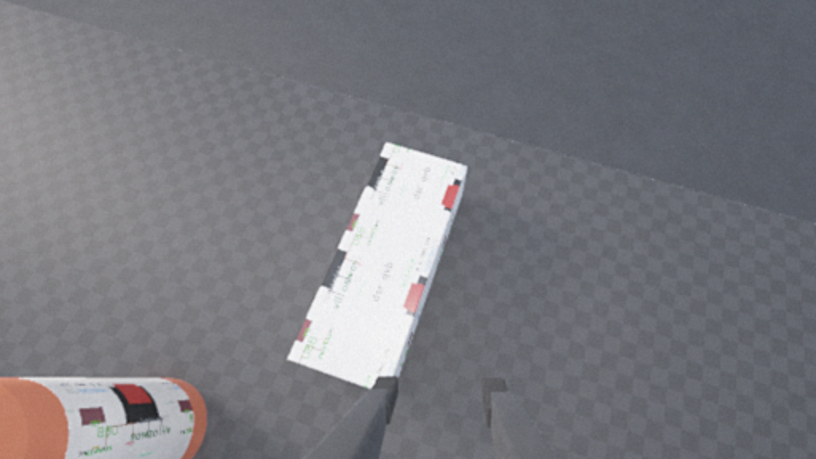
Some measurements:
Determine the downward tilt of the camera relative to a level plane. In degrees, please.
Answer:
66 degrees.
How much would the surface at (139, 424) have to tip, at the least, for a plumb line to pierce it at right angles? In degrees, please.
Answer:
90 degrees.
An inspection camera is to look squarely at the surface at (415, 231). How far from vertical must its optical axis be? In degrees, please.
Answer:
0 degrees.
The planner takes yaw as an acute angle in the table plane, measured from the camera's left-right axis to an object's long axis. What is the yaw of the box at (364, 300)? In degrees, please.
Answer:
70 degrees.
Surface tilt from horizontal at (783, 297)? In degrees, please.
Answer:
0 degrees.
